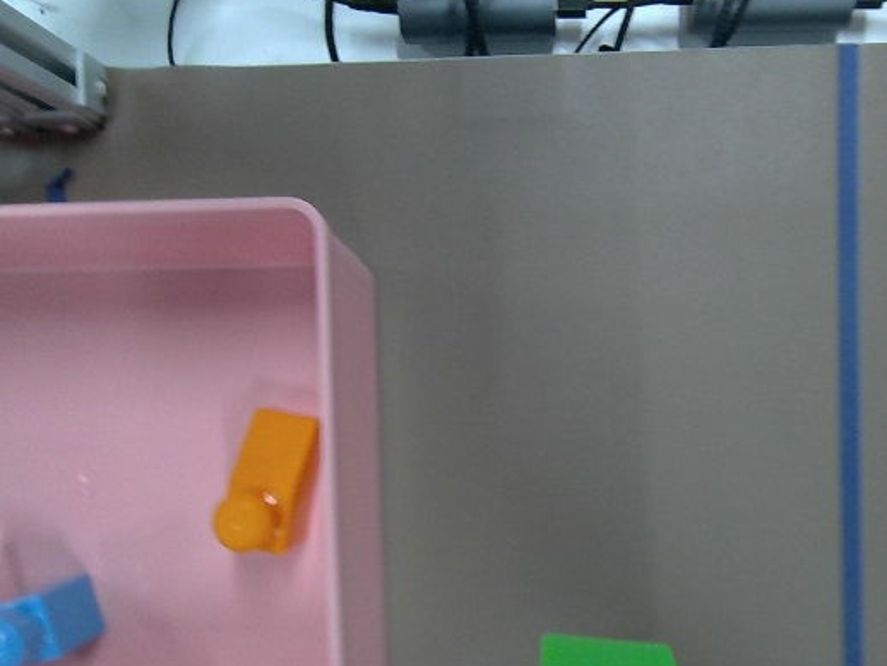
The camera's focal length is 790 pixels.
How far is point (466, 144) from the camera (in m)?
0.398
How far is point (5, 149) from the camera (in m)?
0.409
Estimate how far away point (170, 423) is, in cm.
40.8
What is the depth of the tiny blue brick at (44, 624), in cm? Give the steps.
Real span ≈ 3.3 cm
Opposite edges: (33, 593), (56, 658)
Apparent span = √((56 - 33)² + (658 - 593)²) = 69 px
Depth = focal length × real span / apparent span = 790 × 3.3 / 69 = 37.8 cm
